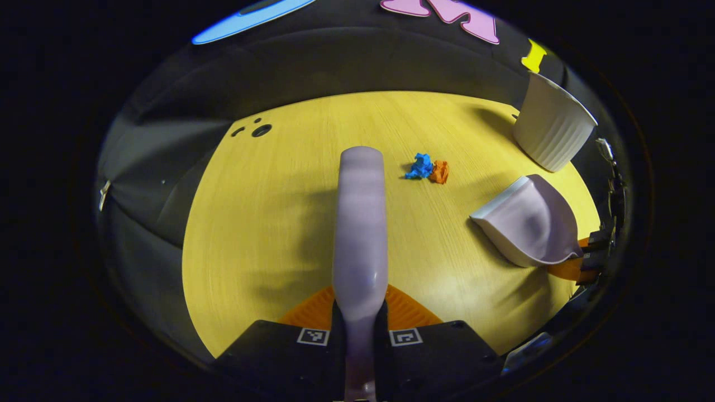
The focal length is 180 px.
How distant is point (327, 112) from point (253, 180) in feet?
0.76

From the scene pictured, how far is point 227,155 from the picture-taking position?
29.6 cm

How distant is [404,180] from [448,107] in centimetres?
30.7

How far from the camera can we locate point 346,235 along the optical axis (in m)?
0.11

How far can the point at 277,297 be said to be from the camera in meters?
0.16

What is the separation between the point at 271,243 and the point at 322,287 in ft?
0.29

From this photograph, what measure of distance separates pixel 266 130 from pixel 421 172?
331mm

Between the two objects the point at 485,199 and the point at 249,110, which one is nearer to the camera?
the point at 485,199

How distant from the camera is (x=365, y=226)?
0.11 m

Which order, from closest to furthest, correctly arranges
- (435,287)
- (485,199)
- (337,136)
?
(435,287), (485,199), (337,136)

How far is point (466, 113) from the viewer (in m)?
0.33

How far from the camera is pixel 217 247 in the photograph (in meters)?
0.19

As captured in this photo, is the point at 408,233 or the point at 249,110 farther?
the point at 249,110

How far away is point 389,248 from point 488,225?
132 mm

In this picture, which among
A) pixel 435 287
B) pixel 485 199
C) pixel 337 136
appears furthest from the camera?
pixel 337 136

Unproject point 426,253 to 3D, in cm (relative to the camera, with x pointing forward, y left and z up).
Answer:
(18.8, -8.0, -6.6)

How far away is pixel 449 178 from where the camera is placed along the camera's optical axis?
0.794 ft

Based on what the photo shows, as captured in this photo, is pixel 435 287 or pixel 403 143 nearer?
pixel 435 287

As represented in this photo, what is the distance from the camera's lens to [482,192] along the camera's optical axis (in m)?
0.23

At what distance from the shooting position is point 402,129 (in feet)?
0.99

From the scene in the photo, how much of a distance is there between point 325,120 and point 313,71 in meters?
0.15

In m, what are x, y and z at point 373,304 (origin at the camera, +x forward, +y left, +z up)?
(0.090, -0.009, -0.067)

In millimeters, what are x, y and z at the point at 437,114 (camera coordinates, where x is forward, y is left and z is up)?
(330, -181, 231)
